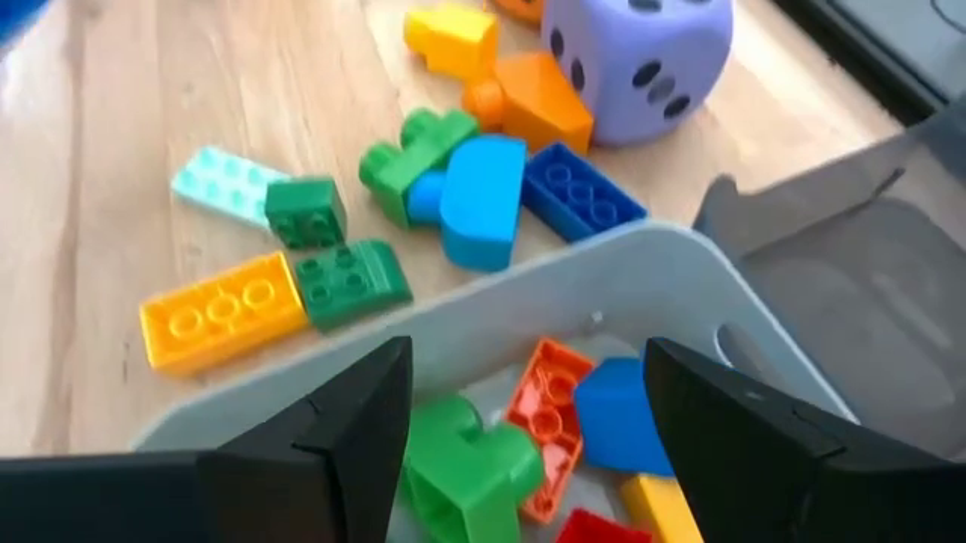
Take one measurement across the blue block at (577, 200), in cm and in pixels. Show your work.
True size ≈ 3.7 cm
Edge pixels: (554, 229), (600, 173)
Size in the image = √((600 − 554)² + (229 − 173)²) = 72 px
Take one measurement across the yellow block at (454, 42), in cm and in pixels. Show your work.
True size ≈ 5.9 cm
Edge pixels: (406, 42), (495, 42)
Size in the image = 495 − 406 = 89 px
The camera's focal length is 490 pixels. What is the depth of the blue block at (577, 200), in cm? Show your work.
Distance from the camera = focal length × true size / size in the image = 490 × 3.7 / 72 = 25.2 cm
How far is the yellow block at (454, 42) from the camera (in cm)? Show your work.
Distance from the camera = focal length × true size / size in the image = 490 × 5.9 / 89 = 32.5 cm
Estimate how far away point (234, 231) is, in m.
0.259
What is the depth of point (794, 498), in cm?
6.2
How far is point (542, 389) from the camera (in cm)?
19.8
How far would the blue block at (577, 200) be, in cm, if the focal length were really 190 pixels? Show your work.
Distance from the camera = focal length × true size / size in the image = 190 × 3.7 / 72 = 9.8 cm
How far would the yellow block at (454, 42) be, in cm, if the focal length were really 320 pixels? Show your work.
Distance from the camera = focal length × true size / size in the image = 320 × 5.9 / 89 = 21.2 cm
